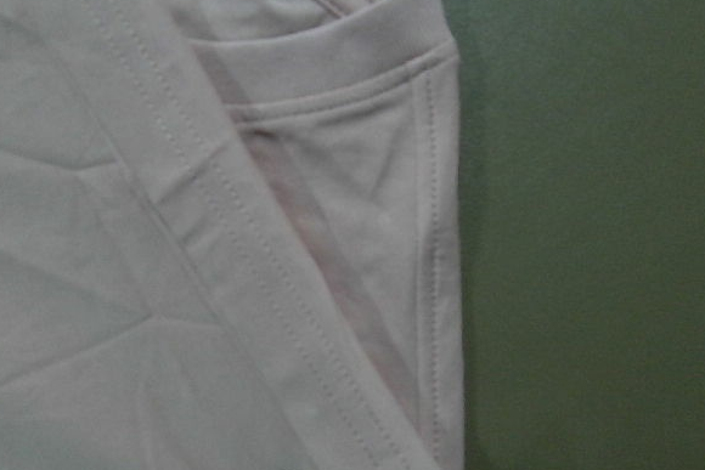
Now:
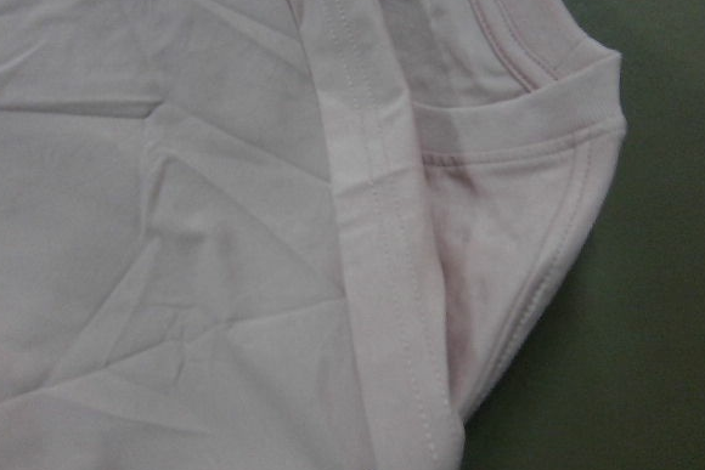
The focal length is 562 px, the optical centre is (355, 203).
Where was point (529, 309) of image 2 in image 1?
moved
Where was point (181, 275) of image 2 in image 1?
out of view
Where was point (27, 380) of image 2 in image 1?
out of view
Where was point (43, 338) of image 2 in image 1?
out of view
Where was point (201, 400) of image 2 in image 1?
out of view
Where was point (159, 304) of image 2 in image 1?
out of view
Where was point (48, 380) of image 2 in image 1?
out of view
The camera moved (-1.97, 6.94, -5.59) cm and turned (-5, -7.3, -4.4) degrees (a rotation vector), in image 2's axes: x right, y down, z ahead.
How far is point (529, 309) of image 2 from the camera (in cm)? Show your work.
Same point in image 1: it moved, so can't triangulate
Estimated depth ≈ 18.5 cm
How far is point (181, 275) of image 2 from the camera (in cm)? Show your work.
Same point in image 1: out of view, so can't triangulate
Estimated depth ≈ 22.4 cm
